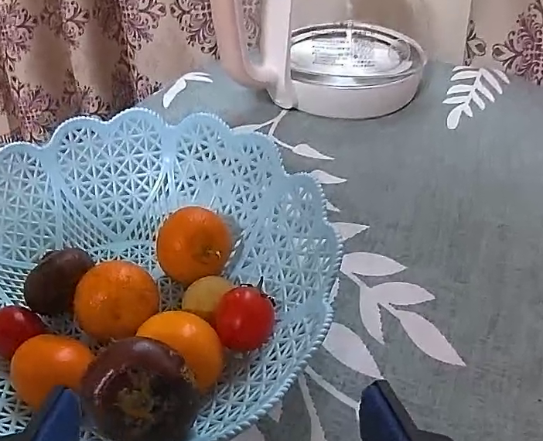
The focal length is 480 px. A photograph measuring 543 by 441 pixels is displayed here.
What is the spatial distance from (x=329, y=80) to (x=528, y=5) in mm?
267

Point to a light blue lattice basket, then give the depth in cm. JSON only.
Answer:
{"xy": [101, 187], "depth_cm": 27.8}

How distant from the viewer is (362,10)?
0.39m

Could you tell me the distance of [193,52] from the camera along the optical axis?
619mm

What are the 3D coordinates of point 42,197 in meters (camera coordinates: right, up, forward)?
(-0.137, 0.016, 0.264)

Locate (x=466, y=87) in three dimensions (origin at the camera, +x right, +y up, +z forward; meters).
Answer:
(0.194, 0.134, 0.434)

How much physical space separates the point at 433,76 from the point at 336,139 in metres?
0.17

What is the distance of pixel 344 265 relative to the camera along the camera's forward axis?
259mm

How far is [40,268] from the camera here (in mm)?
209

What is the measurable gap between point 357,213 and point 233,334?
13.0cm

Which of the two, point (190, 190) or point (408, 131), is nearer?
point (190, 190)

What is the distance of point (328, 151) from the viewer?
1.143 ft

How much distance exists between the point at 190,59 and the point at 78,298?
1.631 ft

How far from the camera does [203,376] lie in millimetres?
182

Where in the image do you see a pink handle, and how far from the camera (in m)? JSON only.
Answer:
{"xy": [227, 1], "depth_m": 0.323}

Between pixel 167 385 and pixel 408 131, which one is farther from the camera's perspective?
pixel 408 131

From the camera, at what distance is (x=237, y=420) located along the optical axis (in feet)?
0.51

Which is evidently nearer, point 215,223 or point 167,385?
point 167,385

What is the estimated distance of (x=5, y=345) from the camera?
0.642ft
